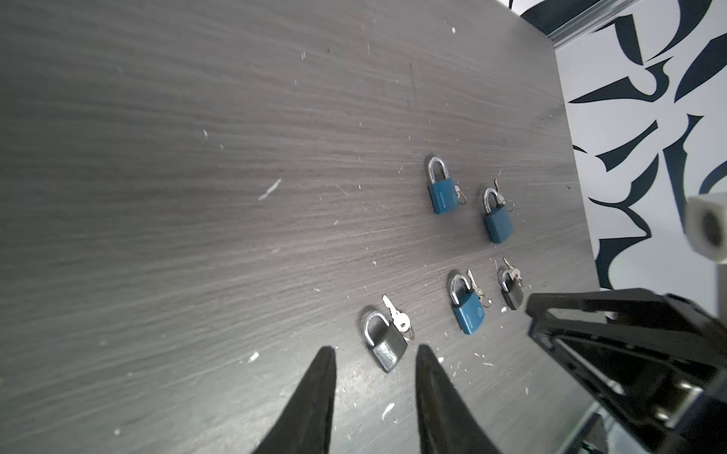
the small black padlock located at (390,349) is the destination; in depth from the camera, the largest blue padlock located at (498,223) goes closer
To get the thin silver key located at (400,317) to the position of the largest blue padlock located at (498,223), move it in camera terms 146 millimeters right, 87 millimeters up and 96 millimeters forward.
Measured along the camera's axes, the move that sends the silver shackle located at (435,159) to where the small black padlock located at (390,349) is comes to 60 millimeters left, 179 millimeters down and 74 millimeters back.
